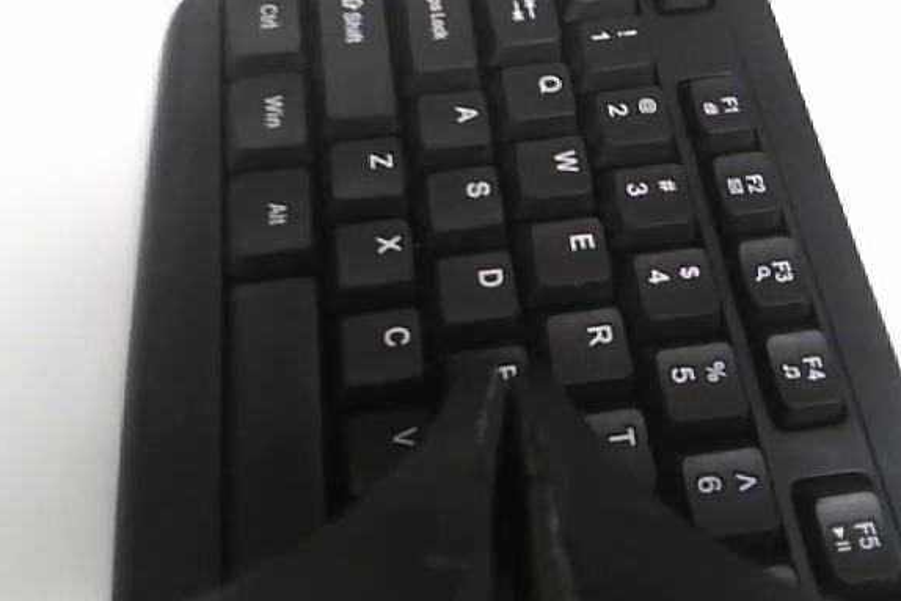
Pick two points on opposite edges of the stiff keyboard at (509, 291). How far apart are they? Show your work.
Actual size ≈ 14.1 cm
Endpoints: (140, 291), (867, 291)
Size in the image = 867 - 140 = 727 px
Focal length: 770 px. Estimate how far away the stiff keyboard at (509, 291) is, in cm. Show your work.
Distance from the camera = focal length × actual size / size in the image = 770 × 14.1 / 727 = 14.9 cm
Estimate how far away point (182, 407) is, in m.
0.142
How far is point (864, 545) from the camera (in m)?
0.128
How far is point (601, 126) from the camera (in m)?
0.160
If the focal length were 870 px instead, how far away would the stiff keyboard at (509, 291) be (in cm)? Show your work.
Distance from the camera = focal length × actual size / size in the image = 870 × 14.1 / 727 = 16.9 cm
